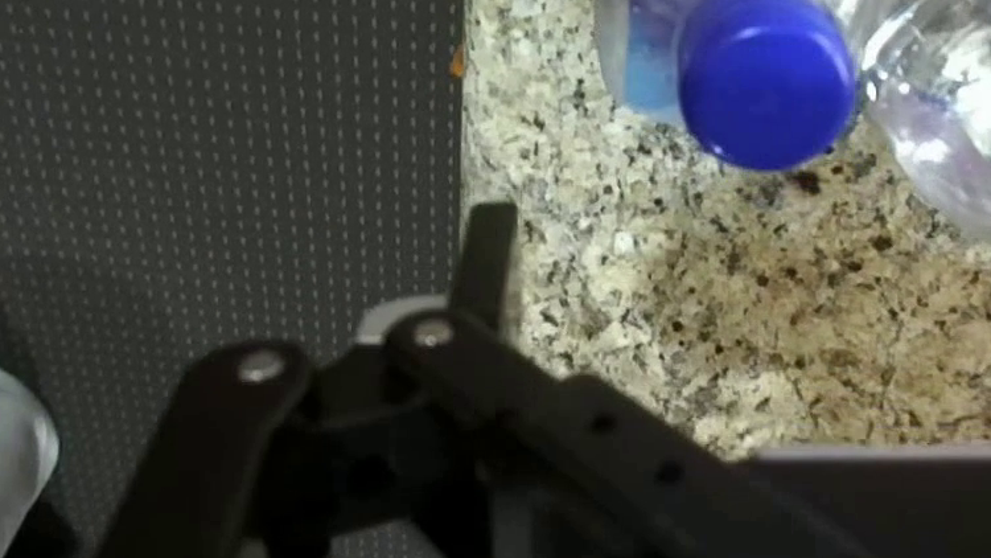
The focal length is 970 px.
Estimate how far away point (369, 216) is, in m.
1.385
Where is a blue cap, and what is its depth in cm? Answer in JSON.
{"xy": [763, 48], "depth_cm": 15.8}
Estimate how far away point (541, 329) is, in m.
0.411
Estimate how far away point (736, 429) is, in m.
0.431
